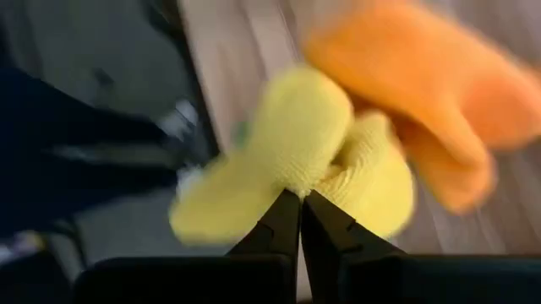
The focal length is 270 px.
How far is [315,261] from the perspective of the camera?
0.081 metres

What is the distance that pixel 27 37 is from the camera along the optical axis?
1723 millimetres

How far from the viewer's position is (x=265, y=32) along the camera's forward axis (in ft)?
1.257

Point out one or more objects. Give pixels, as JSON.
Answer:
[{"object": "fuzzy yellow towel", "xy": [295, 152]}]

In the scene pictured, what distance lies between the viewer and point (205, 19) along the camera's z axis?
0.414 m

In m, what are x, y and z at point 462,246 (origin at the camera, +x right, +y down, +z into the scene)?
(0.215, 0.108, 0.314)

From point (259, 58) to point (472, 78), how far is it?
26.8 centimetres

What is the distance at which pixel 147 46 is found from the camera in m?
1.428

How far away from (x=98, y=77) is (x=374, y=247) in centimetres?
185.4

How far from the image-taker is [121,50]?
1483mm

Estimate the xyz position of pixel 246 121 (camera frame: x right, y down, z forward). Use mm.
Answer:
(-42, -45, 395)

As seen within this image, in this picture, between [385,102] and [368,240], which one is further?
[385,102]

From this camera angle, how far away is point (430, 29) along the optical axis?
18.1cm

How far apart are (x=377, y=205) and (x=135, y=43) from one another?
5.433 feet

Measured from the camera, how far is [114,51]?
1500 mm

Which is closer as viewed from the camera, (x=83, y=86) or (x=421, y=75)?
(x=421, y=75)

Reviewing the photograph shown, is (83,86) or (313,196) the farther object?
(83,86)

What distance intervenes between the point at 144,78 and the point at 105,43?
1.137 feet
